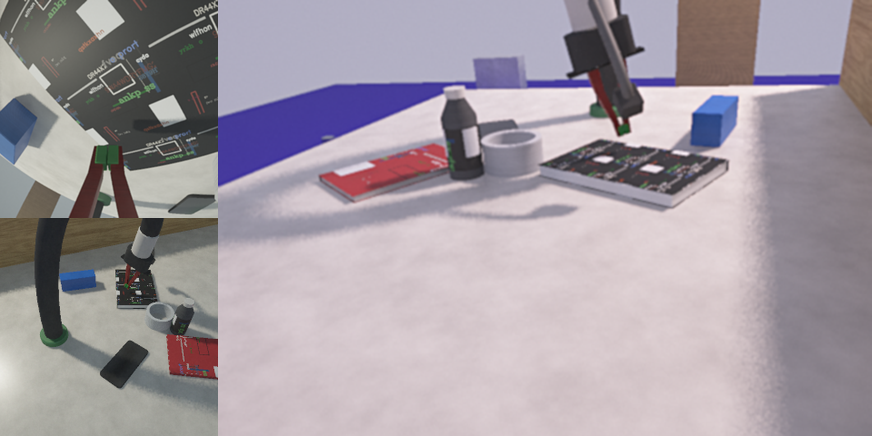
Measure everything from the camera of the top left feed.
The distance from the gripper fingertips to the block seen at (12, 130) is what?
Roughly 137 millimetres.
